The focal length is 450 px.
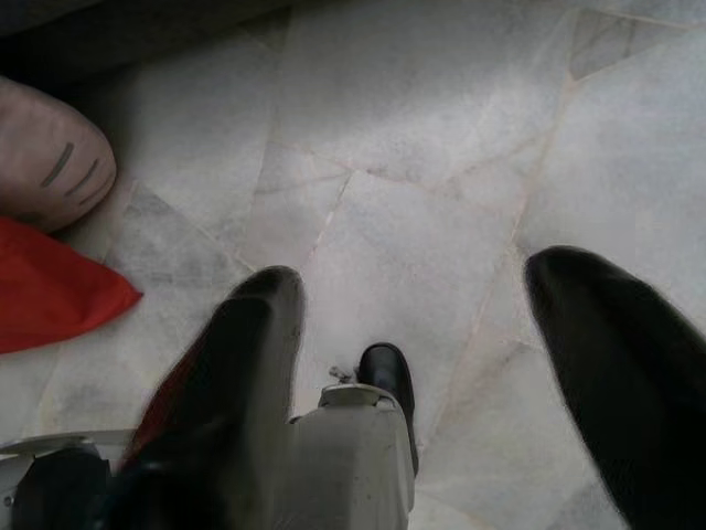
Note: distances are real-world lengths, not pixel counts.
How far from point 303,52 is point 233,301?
68.0 cm

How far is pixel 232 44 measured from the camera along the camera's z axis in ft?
2.329

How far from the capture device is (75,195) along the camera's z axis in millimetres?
664

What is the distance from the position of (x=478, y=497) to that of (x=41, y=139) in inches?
29.29

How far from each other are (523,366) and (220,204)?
50.3 centimetres

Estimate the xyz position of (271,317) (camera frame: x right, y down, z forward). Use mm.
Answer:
(-12, 10, 73)

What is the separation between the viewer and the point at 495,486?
1.971 ft

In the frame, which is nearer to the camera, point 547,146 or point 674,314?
point 674,314

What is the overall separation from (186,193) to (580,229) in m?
0.584

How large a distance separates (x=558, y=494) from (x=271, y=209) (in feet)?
1.846

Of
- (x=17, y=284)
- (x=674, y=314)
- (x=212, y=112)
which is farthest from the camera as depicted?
(x=212, y=112)

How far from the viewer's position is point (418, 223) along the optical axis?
634mm

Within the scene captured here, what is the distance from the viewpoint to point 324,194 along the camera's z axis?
66.4cm

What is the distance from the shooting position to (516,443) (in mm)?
596

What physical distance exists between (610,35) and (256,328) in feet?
2.311

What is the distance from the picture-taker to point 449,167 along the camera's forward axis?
627mm

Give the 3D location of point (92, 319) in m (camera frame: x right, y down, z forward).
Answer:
(-0.382, 0.093, 0.670)

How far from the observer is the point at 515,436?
597mm

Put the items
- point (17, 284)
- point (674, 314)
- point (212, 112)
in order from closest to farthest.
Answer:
point (674, 314)
point (17, 284)
point (212, 112)

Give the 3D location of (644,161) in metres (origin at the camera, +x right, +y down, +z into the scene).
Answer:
(0.391, -0.126, 0.578)

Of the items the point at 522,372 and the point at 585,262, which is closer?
the point at 585,262

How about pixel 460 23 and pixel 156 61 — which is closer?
pixel 460 23

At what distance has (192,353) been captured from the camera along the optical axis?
6.4cm
